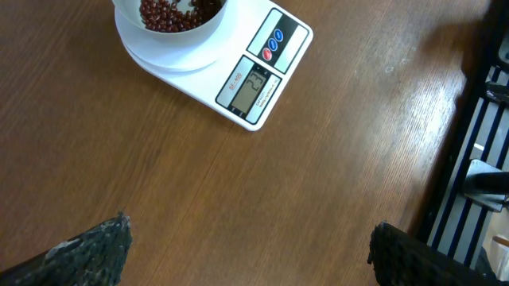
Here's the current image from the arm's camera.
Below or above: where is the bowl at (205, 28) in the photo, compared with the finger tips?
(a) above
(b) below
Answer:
(a) above
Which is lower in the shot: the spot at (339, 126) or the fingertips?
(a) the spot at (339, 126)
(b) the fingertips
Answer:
(b) the fingertips
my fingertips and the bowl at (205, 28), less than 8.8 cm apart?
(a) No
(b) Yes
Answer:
(a) No
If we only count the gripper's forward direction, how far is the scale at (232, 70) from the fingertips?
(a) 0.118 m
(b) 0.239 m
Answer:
(b) 0.239 m
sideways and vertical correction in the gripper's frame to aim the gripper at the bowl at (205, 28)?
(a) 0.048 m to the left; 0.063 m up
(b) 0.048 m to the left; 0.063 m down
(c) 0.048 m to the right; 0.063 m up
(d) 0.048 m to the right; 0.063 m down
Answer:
(a) 0.048 m to the left; 0.063 m up
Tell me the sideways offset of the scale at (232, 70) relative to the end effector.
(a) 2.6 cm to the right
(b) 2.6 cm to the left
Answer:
(b) 2.6 cm to the left
